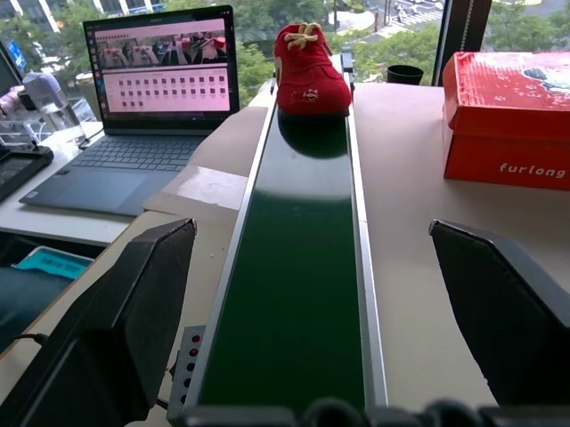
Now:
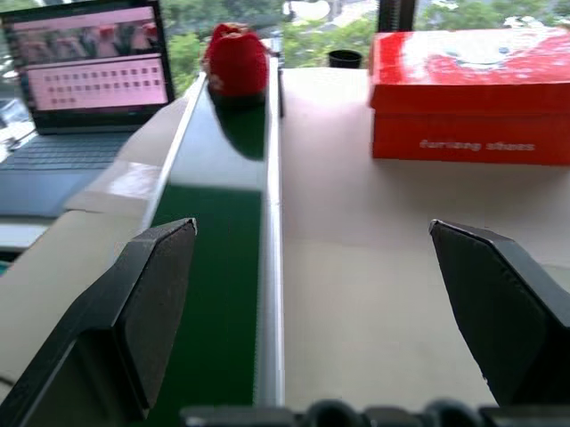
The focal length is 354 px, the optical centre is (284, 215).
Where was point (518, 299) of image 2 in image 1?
on the gripper
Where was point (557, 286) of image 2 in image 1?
on the gripper
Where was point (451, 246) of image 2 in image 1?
on the gripper
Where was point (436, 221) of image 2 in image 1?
on the gripper
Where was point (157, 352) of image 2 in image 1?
on the gripper
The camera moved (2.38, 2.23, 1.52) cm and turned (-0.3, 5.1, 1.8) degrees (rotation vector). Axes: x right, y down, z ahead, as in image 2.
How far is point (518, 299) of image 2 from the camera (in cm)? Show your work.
Same point in image 1: it moves with the camera, so can't triangulate
Depth by eye ~ 6.7 cm
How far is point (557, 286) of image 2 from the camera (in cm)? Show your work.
Same point in image 1: it moves with the camera, so can't triangulate
Depth by eye ~ 6.6 cm
